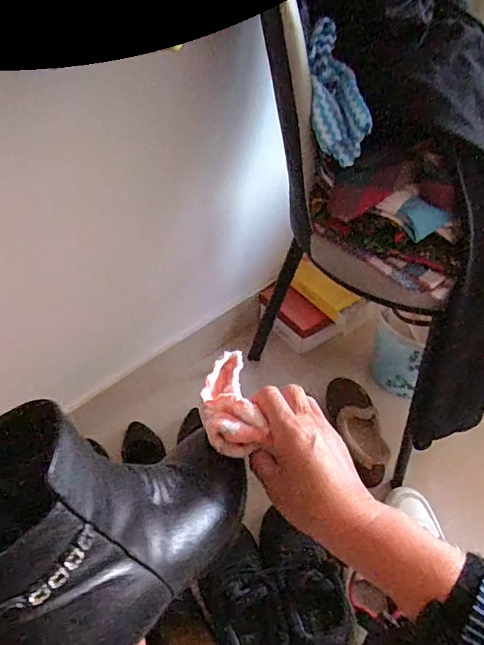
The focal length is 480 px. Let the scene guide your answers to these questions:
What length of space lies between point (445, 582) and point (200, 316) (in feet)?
2.802

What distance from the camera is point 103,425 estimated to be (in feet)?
3.115

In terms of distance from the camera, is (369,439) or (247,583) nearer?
(247,583)

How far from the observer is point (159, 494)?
334mm

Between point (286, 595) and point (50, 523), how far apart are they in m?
0.570

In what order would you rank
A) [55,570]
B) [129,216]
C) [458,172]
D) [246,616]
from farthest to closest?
[129,216] → [246,616] → [458,172] → [55,570]

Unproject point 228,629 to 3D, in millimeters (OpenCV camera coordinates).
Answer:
(-19, 431, 674)

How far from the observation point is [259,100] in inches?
36.19

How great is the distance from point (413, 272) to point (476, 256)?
0.258 feet

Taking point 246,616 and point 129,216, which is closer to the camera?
point 246,616

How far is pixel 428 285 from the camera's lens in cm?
64.7

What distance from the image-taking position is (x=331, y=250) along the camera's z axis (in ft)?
2.399

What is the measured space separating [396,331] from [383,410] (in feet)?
0.740

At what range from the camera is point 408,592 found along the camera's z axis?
307 mm

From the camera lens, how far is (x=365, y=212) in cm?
66.3

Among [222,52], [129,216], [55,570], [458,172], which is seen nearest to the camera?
[55,570]

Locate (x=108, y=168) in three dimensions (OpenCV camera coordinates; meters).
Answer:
(-0.272, -0.316, 0.985)

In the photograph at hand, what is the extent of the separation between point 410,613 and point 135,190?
0.904m

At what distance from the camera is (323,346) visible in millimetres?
1121

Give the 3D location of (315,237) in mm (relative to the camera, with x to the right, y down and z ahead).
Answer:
(115, -132, 745)

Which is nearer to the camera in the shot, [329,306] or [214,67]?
[214,67]

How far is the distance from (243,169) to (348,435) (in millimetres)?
574

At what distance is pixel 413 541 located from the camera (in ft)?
1.050
